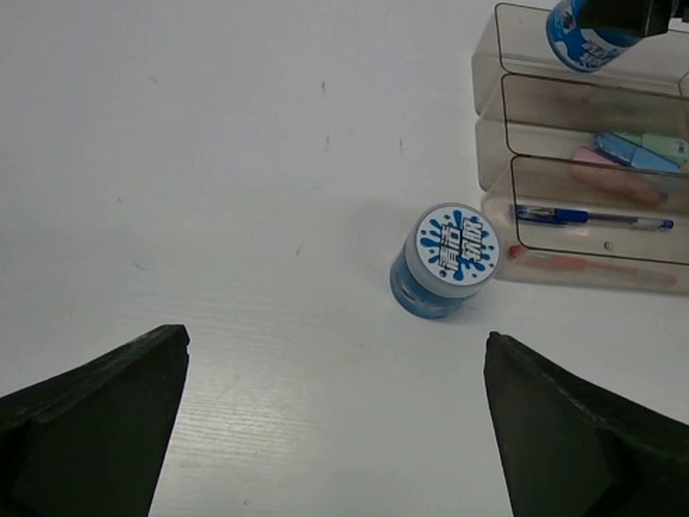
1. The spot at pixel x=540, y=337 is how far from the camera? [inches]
That's 16.7 in.
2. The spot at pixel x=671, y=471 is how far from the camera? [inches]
That's 2.3 in.
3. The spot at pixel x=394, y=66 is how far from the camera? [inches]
That's 20.0 in.
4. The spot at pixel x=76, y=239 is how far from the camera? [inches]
That's 15.9 in.
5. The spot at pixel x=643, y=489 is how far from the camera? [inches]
That's 2.6 in.
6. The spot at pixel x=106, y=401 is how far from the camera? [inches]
That's 4.0 in.
